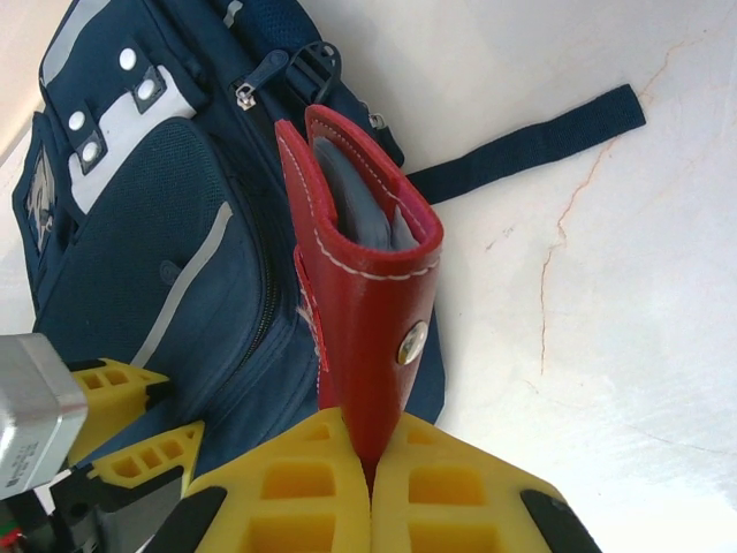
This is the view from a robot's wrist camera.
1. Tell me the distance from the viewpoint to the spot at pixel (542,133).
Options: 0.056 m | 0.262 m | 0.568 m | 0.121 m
0.262 m
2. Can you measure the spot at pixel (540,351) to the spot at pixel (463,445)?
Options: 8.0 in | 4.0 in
8.0 in
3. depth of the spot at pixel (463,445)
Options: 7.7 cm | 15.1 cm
7.7 cm
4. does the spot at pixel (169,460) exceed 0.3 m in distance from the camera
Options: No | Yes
No
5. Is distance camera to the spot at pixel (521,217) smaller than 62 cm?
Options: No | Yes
Yes
